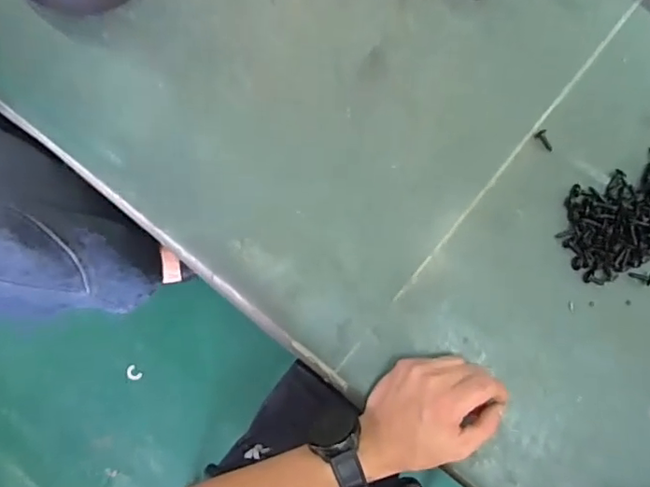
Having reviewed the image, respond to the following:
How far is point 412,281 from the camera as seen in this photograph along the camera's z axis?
496mm

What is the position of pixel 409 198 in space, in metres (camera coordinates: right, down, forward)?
(0.077, -0.040, 0.502)

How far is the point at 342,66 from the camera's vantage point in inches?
20.72

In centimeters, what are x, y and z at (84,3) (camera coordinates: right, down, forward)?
(-19.6, -19.8, 51.7)

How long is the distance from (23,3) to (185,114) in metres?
0.159

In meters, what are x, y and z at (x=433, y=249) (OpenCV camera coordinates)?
(0.099, 0.006, 0.496)

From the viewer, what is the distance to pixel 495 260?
0.494 metres

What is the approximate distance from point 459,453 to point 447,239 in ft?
0.614

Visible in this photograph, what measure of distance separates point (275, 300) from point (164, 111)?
19.1 cm

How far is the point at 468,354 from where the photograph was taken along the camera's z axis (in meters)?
0.485

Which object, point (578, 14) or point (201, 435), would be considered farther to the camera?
point (201, 435)

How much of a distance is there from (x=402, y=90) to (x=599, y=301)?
26.7 centimetres

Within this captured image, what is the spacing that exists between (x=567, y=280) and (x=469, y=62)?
0.737 feet

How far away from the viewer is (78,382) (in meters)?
1.200

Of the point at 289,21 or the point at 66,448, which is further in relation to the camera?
the point at 66,448

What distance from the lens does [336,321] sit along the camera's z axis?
0.498 metres

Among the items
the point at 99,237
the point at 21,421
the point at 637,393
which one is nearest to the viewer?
the point at 637,393

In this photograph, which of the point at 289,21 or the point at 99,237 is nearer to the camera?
the point at 289,21

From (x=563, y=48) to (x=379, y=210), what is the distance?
0.776 ft

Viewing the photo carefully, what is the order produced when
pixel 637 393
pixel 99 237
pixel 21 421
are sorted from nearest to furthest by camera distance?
pixel 637 393
pixel 99 237
pixel 21 421

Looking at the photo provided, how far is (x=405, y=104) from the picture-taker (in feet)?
1.699

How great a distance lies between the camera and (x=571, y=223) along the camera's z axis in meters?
0.495

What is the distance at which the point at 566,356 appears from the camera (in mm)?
489
